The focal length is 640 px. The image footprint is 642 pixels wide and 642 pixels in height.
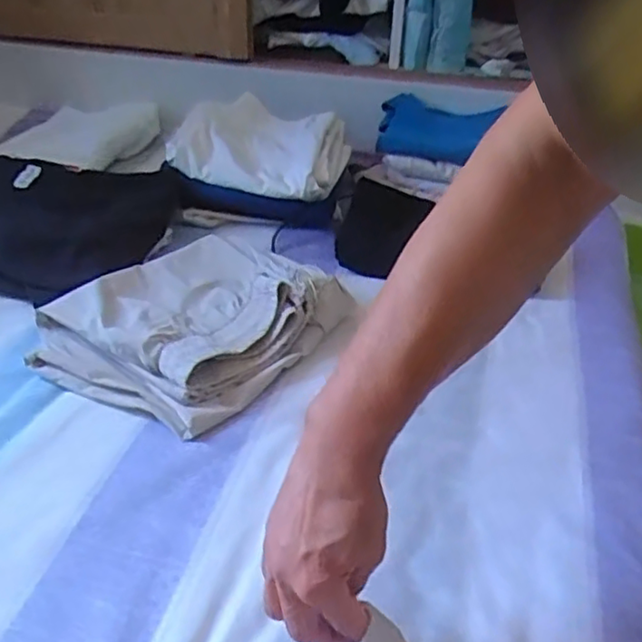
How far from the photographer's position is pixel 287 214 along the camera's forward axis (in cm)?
89.3

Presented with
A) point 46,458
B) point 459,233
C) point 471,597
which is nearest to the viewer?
point 459,233

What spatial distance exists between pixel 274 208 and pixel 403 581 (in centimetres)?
54.8

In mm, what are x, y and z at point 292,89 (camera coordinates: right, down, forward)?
(-45, -367, 1017)

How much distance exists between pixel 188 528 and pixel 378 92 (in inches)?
29.27

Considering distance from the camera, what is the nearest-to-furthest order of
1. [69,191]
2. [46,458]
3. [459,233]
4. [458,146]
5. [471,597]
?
[459,233] → [471,597] → [46,458] → [69,191] → [458,146]

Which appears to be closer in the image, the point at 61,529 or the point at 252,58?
the point at 61,529

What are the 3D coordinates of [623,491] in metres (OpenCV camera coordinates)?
(0.265, 0.150, 0.562)

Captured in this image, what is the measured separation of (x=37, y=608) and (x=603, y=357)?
58.0 centimetres

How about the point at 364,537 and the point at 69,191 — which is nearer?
the point at 364,537

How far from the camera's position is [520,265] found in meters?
0.371

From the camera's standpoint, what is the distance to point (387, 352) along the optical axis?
364 millimetres

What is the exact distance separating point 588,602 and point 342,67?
0.893 meters

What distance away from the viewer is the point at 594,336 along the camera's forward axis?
0.710m

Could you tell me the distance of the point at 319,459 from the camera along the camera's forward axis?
0.366 meters

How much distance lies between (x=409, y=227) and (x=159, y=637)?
2.039ft

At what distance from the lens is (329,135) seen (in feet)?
3.091

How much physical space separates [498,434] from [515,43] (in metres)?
0.809

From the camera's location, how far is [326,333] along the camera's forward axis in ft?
2.299

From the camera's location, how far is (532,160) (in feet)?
1.120

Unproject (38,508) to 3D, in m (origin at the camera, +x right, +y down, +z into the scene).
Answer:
(-0.236, 0.157, 0.537)

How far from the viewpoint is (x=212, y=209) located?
2.959 feet
